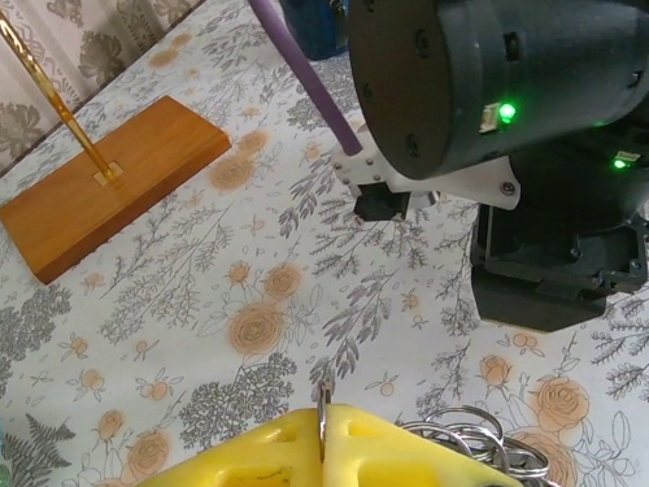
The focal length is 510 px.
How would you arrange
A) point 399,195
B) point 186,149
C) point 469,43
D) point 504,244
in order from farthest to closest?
1. point 186,149
2. point 399,195
3. point 504,244
4. point 469,43

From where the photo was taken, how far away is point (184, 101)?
56.6 cm

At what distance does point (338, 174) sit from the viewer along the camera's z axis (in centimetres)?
23.0

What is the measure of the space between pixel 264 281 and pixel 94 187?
8.35 inches

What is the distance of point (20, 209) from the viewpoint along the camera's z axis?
0.48 m

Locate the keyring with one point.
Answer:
(464,431)

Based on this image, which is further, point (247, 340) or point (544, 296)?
point (247, 340)

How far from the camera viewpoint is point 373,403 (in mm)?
308

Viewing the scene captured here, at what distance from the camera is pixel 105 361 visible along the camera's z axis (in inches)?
14.57

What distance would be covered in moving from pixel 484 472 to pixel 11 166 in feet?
2.13

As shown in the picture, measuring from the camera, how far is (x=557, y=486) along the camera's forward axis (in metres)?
0.26

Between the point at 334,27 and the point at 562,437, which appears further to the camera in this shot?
the point at 334,27

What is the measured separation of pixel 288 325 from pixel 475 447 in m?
0.14

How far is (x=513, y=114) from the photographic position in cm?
11.6

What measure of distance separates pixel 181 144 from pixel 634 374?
40.9cm

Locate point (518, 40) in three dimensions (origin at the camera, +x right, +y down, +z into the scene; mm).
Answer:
(41, -43, 107)

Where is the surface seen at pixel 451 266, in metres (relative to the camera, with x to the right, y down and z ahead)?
(0.089, 0.016, 0.356)

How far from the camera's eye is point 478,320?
0.33 meters
